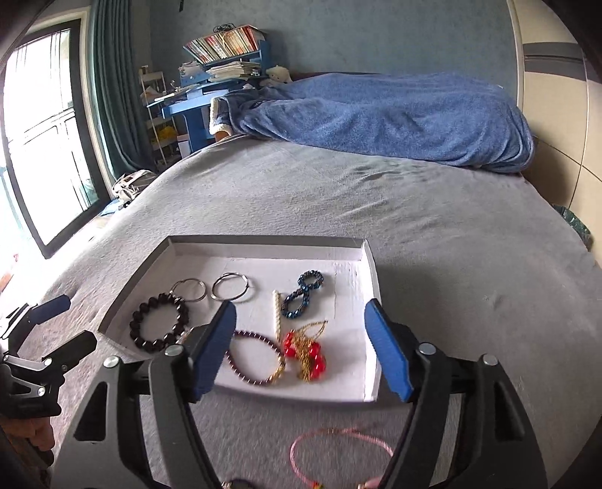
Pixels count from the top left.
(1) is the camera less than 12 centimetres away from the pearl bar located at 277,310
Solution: nope
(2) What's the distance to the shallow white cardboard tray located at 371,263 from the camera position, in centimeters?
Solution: around 23.9 centimetres
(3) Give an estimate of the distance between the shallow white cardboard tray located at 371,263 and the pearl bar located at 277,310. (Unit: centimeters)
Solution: around 11.1 centimetres
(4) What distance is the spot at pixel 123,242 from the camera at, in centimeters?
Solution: around 37.2 centimetres
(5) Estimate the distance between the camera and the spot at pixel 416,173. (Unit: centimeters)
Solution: around 55.1 centimetres
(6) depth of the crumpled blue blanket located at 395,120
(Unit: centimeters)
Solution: around 70.2 centimetres
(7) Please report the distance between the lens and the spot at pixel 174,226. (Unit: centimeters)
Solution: around 41.1 centimetres
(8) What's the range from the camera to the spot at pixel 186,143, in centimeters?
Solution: around 168.6 centimetres
